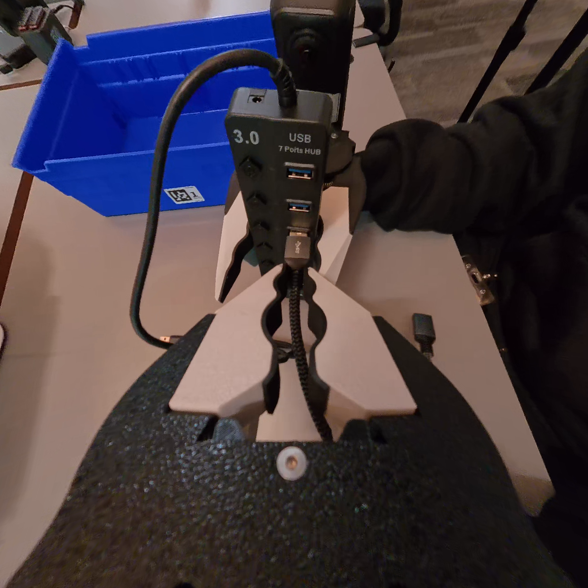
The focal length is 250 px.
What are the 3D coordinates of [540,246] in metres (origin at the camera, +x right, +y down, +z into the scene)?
(0.282, -0.054, 0.282)

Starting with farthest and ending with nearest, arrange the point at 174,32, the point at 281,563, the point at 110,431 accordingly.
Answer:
the point at 174,32 > the point at 110,431 > the point at 281,563

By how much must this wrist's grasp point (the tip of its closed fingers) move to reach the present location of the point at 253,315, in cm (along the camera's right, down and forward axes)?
(-1.6, 2.3, -5.7)

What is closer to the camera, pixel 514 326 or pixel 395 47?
pixel 514 326

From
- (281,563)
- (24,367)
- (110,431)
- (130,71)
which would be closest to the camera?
(281,563)

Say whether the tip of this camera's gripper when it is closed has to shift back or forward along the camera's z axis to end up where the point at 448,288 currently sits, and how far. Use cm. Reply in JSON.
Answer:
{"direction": "forward", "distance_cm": 13.3}

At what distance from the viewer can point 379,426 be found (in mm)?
61

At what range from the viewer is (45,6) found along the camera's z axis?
499mm

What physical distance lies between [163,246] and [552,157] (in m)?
0.456

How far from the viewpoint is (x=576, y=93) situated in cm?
23.6

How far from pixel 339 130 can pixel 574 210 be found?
257mm

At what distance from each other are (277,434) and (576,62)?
47.0 centimetres

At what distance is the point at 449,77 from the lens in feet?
4.683

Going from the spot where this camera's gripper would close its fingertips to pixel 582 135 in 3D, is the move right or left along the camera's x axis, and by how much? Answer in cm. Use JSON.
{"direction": "right", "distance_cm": 27.9}

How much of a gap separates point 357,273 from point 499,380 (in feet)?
0.593

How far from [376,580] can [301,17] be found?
0.209m

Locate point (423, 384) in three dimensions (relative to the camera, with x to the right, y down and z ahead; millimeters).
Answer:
(37, 26, 70)

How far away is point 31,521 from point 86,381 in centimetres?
13.0

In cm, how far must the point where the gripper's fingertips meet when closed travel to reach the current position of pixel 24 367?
35.9

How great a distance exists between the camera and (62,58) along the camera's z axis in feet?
1.030

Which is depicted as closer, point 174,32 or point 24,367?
point 24,367

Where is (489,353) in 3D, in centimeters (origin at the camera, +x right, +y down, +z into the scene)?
(20.6, 6.3, 26.1)

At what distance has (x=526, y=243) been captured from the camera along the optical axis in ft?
0.981

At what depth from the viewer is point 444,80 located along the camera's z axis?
1422mm

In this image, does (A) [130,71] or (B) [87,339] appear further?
(A) [130,71]

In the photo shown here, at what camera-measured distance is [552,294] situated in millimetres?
267

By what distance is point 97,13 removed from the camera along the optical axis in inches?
20.90
